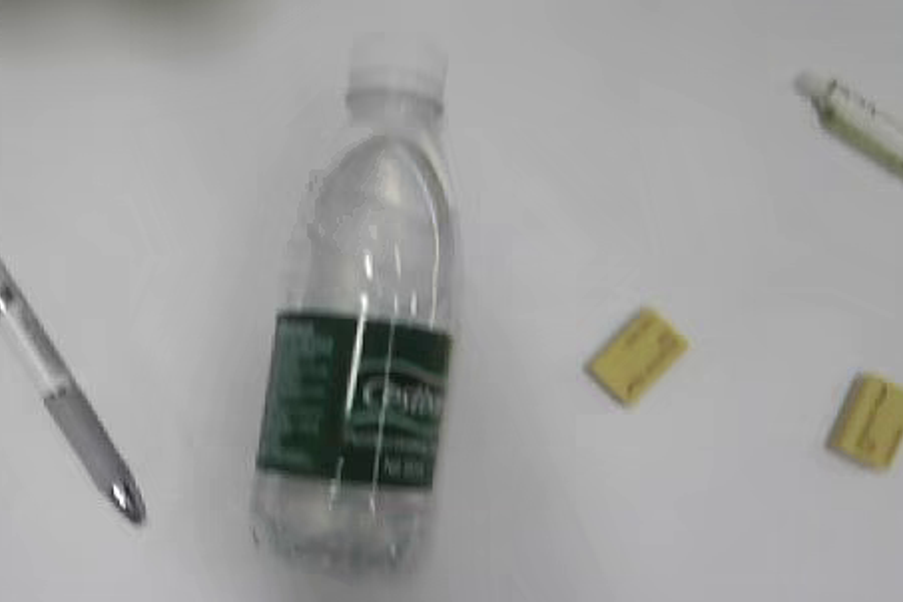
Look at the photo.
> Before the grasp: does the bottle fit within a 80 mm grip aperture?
Yes.
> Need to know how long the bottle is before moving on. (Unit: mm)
It's 170 mm long.
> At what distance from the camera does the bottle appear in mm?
It's roughly 295 mm from the lens.
